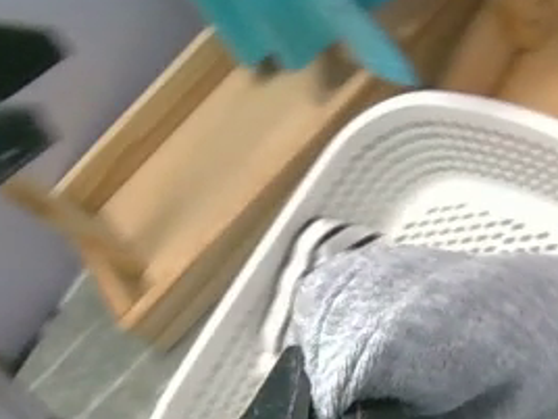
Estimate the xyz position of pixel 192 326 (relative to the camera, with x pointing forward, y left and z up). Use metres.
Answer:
(0.722, 0.074, -0.102)

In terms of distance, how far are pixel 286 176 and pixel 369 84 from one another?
0.10 metres

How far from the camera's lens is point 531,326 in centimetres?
13.1

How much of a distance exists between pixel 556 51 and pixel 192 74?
0.38 m

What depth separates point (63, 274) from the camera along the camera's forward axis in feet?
2.96

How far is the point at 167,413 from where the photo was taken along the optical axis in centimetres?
57.4

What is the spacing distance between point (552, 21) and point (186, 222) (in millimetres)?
375

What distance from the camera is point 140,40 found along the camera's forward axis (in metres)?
0.88

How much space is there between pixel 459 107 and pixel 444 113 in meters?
0.02

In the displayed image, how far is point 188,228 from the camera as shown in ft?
2.57

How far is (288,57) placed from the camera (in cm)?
73.2

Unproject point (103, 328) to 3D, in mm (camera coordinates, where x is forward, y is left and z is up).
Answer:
(794, 166, -114)

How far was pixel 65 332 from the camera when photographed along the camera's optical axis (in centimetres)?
82.3

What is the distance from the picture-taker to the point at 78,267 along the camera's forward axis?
908 millimetres

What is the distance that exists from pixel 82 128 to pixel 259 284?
0.35m

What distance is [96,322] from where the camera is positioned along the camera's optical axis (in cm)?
80.4

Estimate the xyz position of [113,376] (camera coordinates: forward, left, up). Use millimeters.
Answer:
(751, 149, -151)
